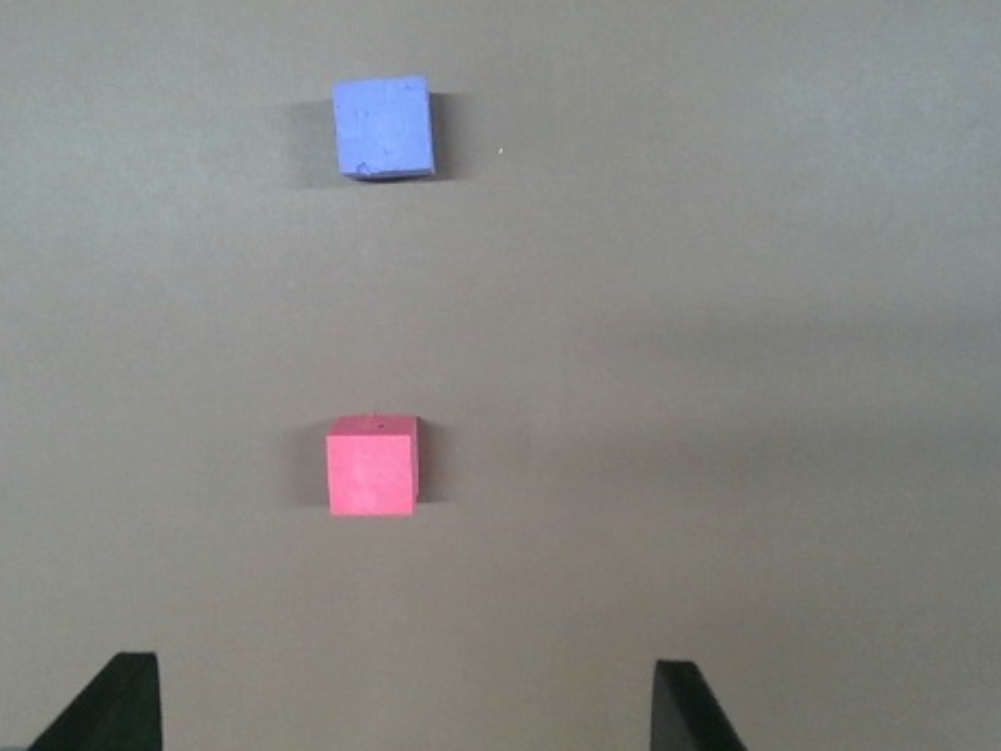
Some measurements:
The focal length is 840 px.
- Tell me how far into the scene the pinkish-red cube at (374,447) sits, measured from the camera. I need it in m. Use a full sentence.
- The pinkish-red cube at (374,447) has a depth from the camera of 0.587 meters.
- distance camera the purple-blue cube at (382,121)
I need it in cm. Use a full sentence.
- The z-distance from the camera to the purple-blue cube at (382,121) is 54.3 centimeters.
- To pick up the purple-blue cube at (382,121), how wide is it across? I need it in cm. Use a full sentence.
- The width of the purple-blue cube at (382,121) is 6.0 centimeters.
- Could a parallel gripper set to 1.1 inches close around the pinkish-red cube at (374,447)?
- No
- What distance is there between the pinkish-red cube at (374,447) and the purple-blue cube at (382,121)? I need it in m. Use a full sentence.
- The vector from the pinkish-red cube at (374,447) to the purple-blue cube at (382,121) has a length of 0.219 meters.
